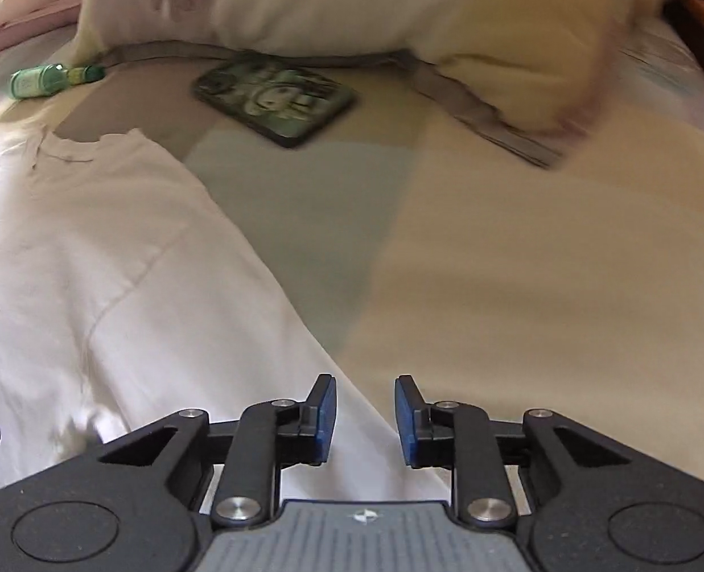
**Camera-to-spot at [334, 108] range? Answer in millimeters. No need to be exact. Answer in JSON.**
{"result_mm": 303}

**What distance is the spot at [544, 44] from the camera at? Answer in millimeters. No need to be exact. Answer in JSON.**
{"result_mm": 232}

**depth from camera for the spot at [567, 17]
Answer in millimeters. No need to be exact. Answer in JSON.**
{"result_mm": 228}

